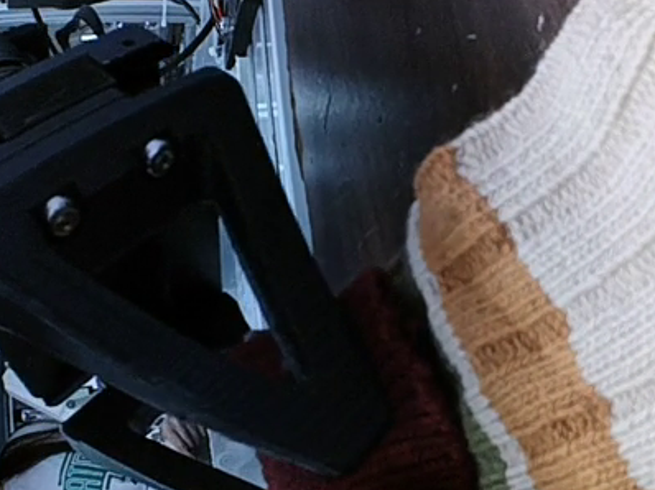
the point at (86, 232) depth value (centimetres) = 9.3
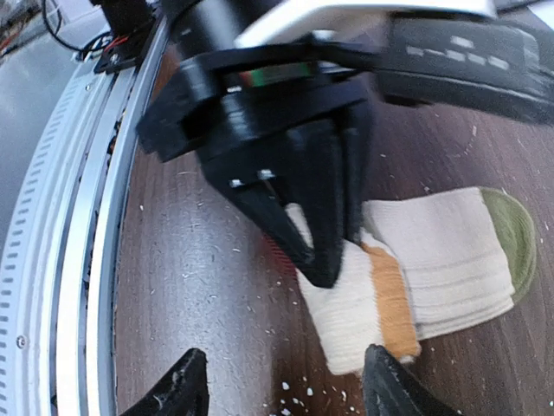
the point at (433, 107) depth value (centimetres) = 22.3
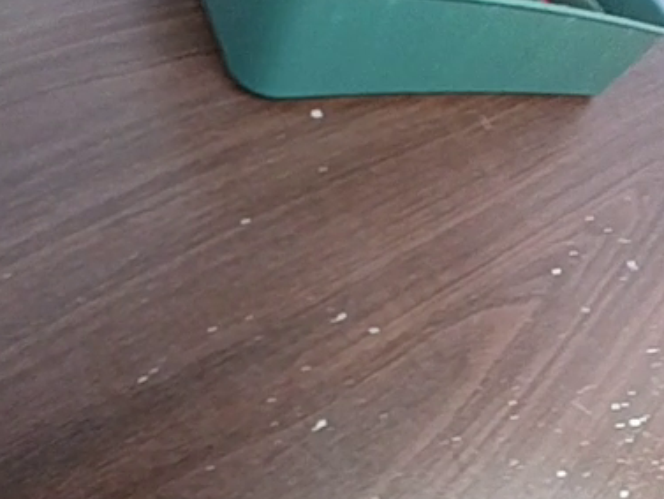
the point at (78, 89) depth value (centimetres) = 26.4
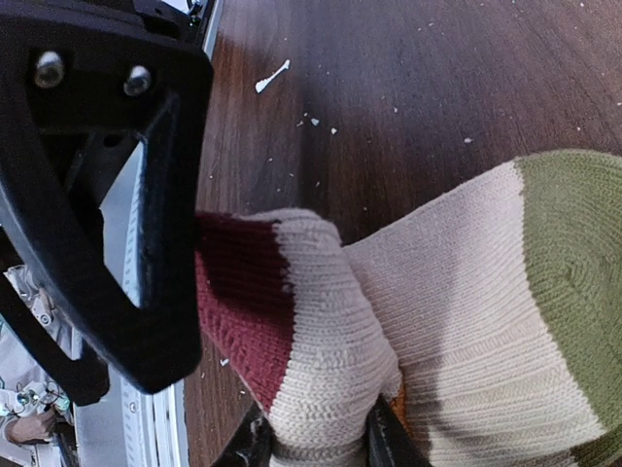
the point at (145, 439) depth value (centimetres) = 21.8
